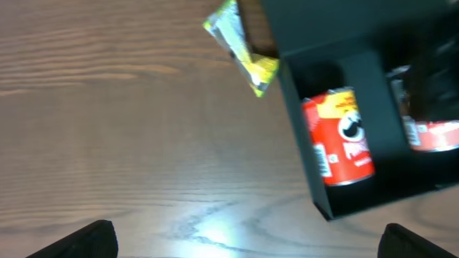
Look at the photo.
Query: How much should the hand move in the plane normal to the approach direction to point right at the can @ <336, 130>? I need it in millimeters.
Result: 98 mm right and 59 mm down
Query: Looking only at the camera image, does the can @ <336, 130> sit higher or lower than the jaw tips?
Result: Higher
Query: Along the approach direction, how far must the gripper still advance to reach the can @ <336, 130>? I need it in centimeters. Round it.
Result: About 21 cm
